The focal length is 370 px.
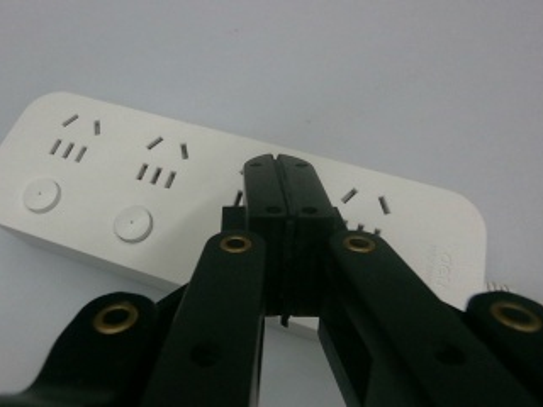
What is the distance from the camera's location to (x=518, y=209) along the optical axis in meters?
0.18

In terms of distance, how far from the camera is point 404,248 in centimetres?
14.0

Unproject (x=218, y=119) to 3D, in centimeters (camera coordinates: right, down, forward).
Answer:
(-2.9, -4.6, 19.9)

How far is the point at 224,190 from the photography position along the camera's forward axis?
0.15 m

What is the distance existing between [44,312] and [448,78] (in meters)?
0.24

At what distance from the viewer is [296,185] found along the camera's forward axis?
0.10 meters

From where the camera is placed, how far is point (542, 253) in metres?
0.17

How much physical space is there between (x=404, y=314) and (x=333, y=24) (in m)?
0.21

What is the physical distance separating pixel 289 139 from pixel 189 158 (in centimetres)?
6.1

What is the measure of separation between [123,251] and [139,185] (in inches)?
1.11

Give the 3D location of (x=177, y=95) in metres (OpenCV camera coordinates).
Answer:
(-0.053, -0.061, 0.205)

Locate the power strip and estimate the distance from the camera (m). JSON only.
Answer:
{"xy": [94, 182], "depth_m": 0.148}

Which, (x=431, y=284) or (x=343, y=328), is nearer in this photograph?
(x=343, y=328)

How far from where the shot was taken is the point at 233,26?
227 mm

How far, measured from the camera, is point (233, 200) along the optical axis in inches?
5.77

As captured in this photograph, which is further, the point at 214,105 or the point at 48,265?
the point at 214,105

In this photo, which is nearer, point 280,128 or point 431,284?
point 431,284

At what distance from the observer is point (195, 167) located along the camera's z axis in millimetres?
152
